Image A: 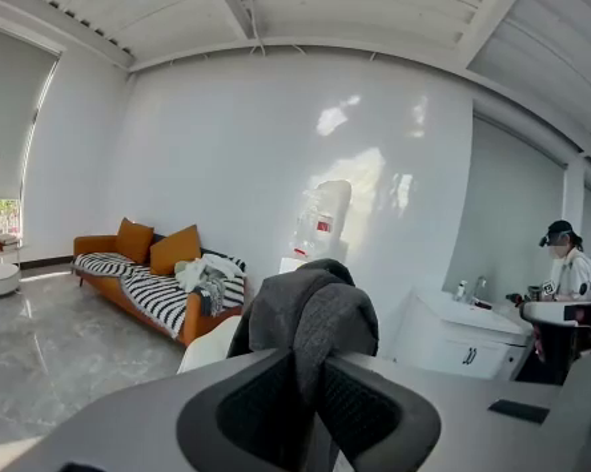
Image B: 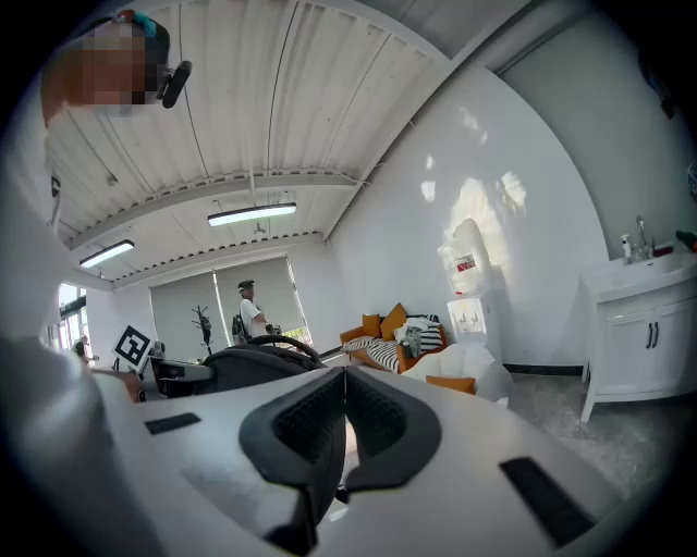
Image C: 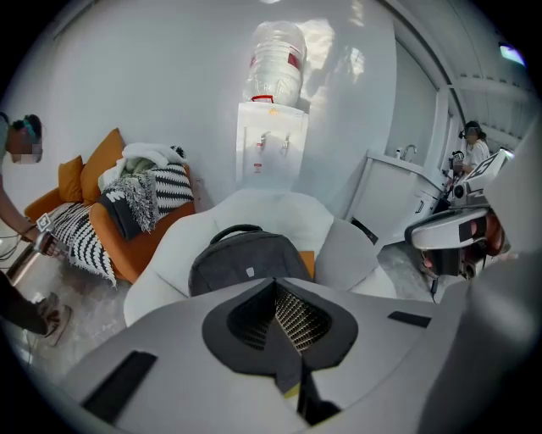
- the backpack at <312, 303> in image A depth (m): 0.1
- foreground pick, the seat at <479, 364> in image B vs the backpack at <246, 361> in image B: backpack
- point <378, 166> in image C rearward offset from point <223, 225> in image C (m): 0.4
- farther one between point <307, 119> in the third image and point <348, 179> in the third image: point <348, 179> in the third image
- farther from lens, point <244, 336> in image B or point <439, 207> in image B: point <244, 336> in image B
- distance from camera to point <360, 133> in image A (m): 1.5
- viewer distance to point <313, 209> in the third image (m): 0.5
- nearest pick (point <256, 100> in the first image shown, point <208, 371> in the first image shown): point <208, 371> in the first image shown
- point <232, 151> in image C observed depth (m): 0.7
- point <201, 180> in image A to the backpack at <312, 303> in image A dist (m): 1.9
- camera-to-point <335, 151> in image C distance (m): 0.8
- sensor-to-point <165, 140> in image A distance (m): 1.8
